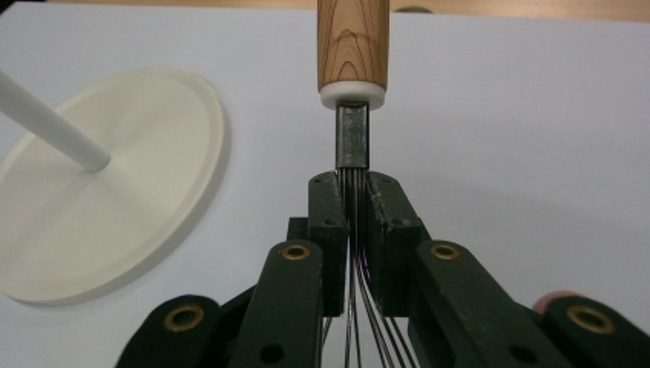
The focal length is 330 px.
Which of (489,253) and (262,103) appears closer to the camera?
(489,253)

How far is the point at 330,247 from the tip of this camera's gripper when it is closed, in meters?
0.035

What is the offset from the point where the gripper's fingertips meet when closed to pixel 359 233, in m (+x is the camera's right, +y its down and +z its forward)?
(0.001, 0.008, -0.016)

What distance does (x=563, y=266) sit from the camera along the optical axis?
16.7cm

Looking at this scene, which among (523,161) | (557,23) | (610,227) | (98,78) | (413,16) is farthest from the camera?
(98,78)

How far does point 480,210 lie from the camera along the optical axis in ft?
0.626

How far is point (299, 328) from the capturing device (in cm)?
5.2

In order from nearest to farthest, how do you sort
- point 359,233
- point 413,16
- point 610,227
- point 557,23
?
point 359,233 < point 610,227 < point 557,23 < point 413,16

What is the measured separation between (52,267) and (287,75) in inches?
8.72

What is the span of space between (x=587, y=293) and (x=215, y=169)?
0.748 feet

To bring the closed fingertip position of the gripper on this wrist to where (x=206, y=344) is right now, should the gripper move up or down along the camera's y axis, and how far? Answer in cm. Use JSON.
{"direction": "down", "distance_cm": 1.9}

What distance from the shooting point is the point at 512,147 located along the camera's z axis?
0.676 ft

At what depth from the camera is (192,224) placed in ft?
0.743

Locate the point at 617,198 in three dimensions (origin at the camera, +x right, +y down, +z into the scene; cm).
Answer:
(15.7, 0.8, 17.8)

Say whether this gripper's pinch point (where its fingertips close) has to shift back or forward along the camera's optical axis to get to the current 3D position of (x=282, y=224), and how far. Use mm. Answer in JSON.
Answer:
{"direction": "forward", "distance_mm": 102}

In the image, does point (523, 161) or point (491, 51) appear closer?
point (523, 161)

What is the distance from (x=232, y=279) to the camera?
0.203 metres

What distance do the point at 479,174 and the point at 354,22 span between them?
13.5 cm

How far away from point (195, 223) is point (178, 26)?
0.243 m

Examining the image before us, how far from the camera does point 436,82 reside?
0.247 m

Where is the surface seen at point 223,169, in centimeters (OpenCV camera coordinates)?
(-7.5, -1.0, 24.7)

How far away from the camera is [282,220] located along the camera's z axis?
21.6 centimetres

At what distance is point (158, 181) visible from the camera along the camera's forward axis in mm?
238

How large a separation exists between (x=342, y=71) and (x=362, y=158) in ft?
0.095

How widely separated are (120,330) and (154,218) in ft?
0.231

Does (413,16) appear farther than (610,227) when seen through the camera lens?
Yes

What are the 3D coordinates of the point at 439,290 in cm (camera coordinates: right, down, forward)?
(2.1, 2.0, 6.2)
